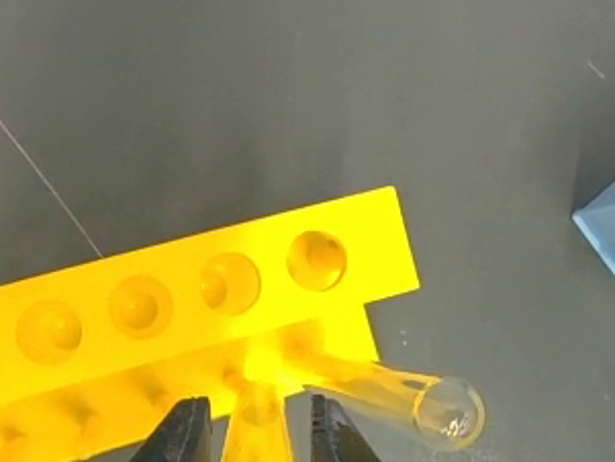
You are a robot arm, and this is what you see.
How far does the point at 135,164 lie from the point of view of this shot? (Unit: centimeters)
36.4 centimeters
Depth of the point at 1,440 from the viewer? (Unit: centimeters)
32.6 centimeters
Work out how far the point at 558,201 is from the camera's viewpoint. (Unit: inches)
16.0 inches
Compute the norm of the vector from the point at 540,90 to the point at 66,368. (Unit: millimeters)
271 millimeters
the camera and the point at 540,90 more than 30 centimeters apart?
Yes
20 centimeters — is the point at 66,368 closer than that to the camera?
No
